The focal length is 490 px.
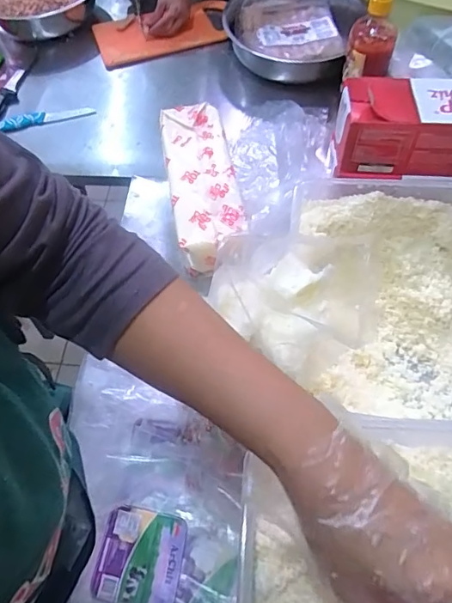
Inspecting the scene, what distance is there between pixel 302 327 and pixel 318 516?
0.213m

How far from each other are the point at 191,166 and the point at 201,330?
39.5cm

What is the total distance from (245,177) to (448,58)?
0.359 metres

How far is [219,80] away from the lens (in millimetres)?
887

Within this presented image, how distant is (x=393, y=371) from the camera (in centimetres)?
59.3

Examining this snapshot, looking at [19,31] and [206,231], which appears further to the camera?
[19,31]

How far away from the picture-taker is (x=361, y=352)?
0.583 meters

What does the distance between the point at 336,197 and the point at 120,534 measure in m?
0.442

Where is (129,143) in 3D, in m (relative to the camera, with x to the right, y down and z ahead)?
(-0.168, -0.276, 0.816)

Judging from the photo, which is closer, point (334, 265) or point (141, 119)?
point (334, 265)

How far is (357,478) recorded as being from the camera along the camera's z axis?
286 millimetres

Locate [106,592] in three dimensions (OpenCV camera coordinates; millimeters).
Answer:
(-113, 266, 493)

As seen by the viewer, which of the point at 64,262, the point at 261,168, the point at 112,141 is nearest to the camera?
the point at 64,262

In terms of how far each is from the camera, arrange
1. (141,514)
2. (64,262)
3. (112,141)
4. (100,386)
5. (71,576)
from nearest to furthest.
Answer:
(64,262) → (71,576) → (141,514) → (100,386) → (112,141)

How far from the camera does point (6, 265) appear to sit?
0.959 feet

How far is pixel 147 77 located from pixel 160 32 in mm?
110

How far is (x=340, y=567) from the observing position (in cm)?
28.7

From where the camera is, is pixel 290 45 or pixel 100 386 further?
pixel 290 45

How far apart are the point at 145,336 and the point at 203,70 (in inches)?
29.07

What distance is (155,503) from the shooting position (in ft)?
1.735

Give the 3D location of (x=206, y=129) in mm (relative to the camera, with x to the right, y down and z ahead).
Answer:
(-29, -254, 689)

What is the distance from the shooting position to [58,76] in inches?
34.89

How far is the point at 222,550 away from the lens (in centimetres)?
51.0
